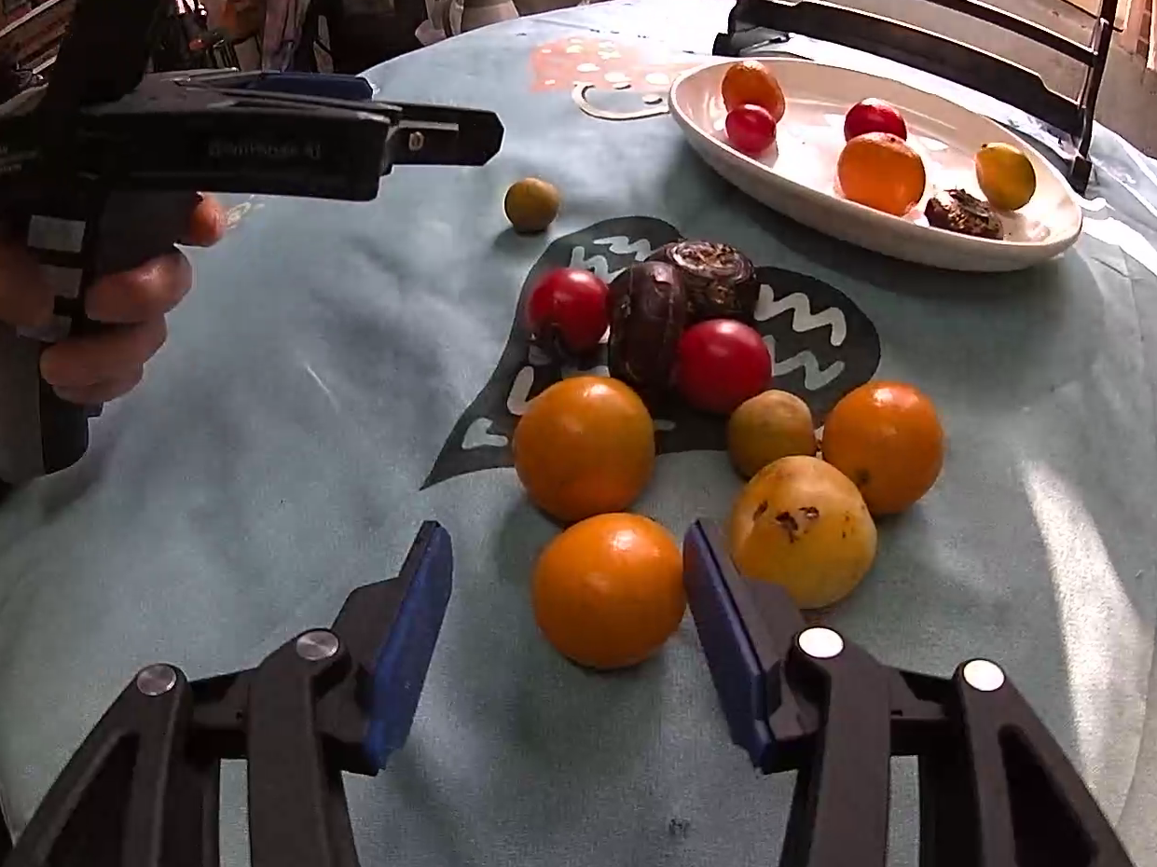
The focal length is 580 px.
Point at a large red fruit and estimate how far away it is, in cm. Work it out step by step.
Location: (725, 367)
Endpoints: (675, 366), (772, 366)
Size in the image = 772 - 675 = 97 px
Real size ≈ 3.1 cm
Depth = focal length · real size / size in the image = 580 · 3.1 / 97 = 18.5 cm
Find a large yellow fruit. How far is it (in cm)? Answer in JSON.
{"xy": [803, 531], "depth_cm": 11.8}
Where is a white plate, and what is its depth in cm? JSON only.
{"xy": [798, 166], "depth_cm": 28.4}
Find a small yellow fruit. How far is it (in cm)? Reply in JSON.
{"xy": [1005, 170], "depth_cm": 23.6}
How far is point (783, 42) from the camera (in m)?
0.521
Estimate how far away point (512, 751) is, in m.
0.115
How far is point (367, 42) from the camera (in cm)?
151.6
